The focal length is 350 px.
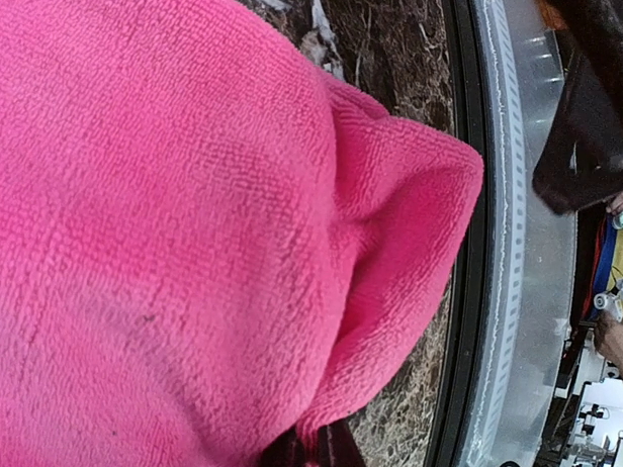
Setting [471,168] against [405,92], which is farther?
[405,92]

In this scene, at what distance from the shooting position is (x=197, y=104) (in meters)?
0.07

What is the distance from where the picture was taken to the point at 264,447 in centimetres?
6.9

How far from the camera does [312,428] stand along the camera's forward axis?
0.07 meters

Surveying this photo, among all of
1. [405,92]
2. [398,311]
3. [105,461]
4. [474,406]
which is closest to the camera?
[105,461]

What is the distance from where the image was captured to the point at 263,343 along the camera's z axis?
0.07 m

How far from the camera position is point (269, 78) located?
7.3 centimetres

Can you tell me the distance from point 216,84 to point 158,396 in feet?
0.22

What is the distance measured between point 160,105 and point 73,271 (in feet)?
0.12

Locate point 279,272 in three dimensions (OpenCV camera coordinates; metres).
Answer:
(-0.007, 0.008, 0.072)

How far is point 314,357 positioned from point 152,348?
3.5 centimetres

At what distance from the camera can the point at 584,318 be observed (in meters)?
0.71

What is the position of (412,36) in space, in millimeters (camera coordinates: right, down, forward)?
(48, -93, 142)

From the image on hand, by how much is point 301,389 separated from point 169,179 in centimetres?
5.4

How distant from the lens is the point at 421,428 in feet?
0.52

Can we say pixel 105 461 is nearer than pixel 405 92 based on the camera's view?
Yes

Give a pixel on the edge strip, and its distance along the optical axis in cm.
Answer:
(514, 243), 22.3 cm

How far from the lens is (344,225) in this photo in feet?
0.30

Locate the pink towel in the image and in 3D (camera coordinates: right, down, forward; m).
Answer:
(170, 221), at (-0.027, -0.002, 0.062)
